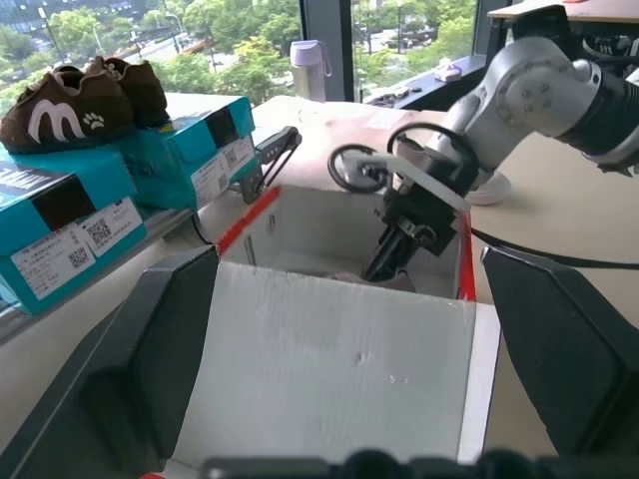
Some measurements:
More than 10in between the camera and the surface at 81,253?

yes

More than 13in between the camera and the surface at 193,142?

yes

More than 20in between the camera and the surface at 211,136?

no

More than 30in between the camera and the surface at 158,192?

no

